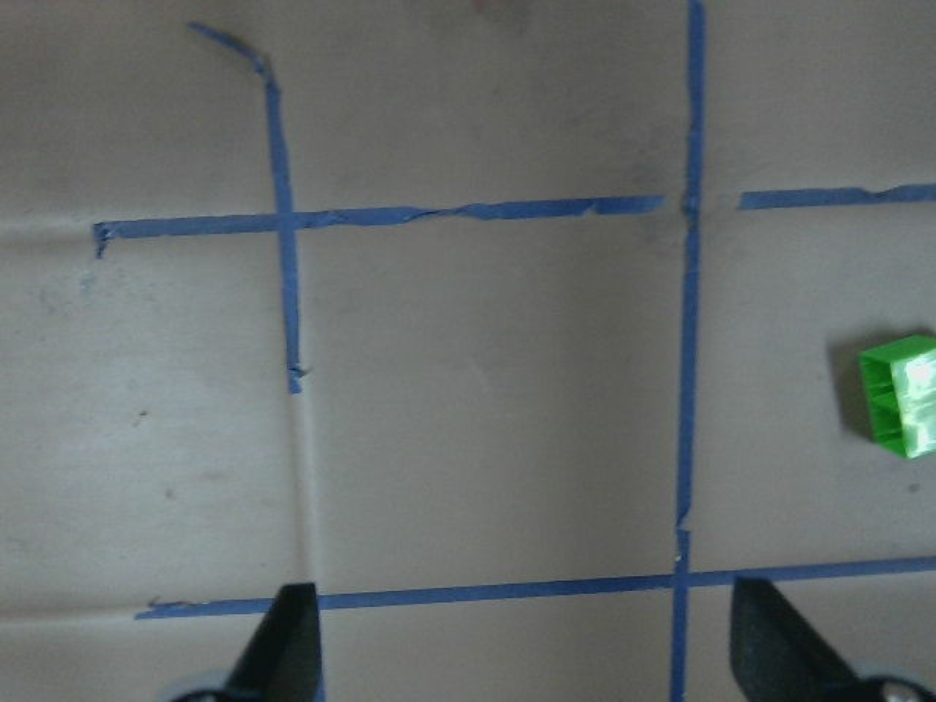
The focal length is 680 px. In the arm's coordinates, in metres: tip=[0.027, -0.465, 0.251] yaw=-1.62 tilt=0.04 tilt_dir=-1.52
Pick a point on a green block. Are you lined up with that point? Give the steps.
Green block: at (898, 369)
Going straight down, the gripper lands at: (476, 400)
Error right in the picture ~ 0.242 m
Error up in the picture ~ 0.018 m
Picture right, in the arm's axes = (cos(yaw), sin(yaw)) = (cos(-1.62), sin(-1.62)) = (-0.049, -0.999)
Picture up, in the arm's axes = (-sin(yaw), cos(yaw)) = (0.999, -0.049)
Move = error right * picture right + error up * picture up = 0.242 * (-0.049, -0.999) + 0.018 * (0.999, -0.049) = (0.006, -0.243) m
Goal = tip + move = (0.027, -0.465) + (0.006, -0.243) = (0.033, -0.708) m
Length of the move = sqrt(0.006**2 + (-0.243)**2) = 0.243 m
Lined up (within 0.02 m)? 0.243 >= 0.02, so no
